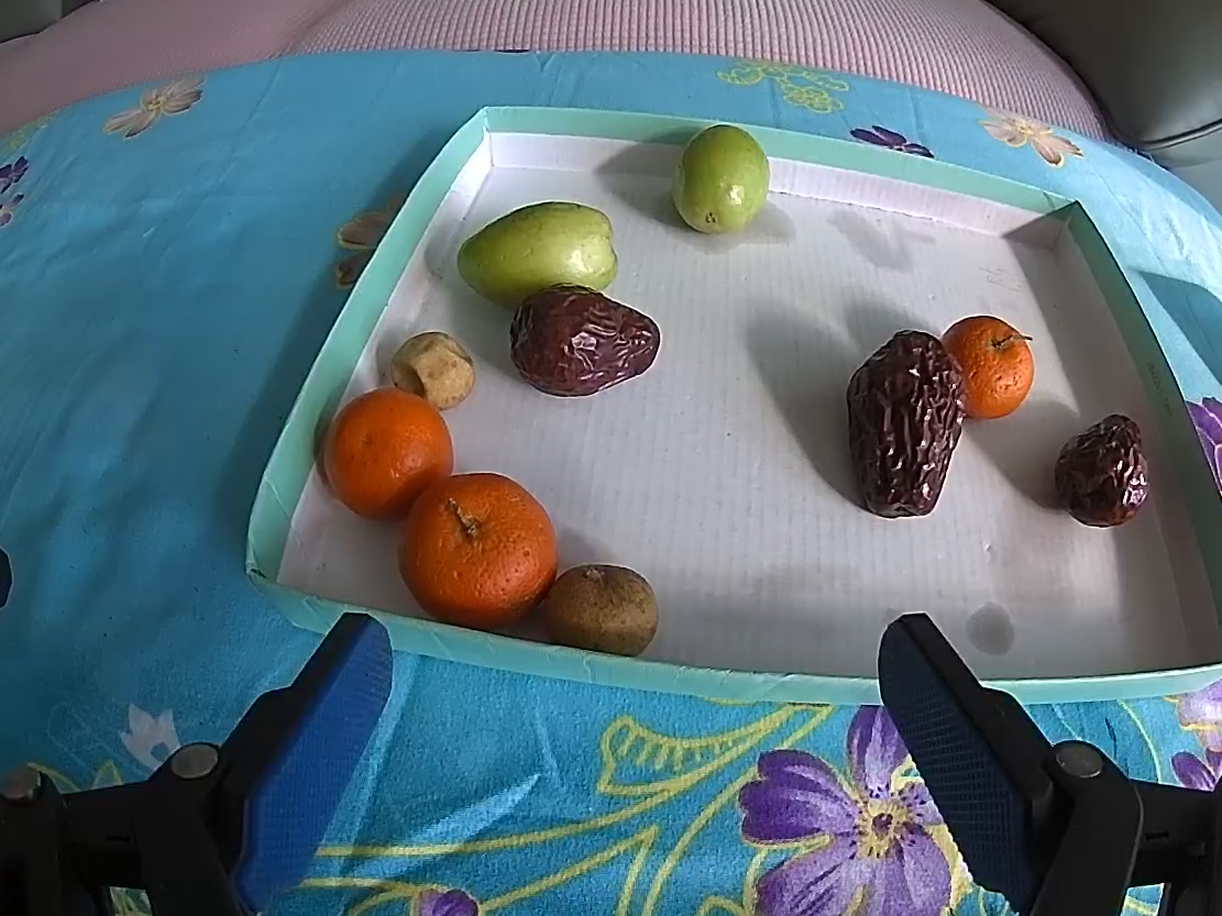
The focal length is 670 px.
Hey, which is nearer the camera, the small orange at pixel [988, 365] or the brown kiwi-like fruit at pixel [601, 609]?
brown kiwi-like fruit
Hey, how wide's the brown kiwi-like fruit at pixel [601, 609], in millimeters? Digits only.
27
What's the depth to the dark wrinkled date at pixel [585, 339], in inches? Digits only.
7.8
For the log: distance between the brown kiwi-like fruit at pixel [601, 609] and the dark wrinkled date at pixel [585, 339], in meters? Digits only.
0.083
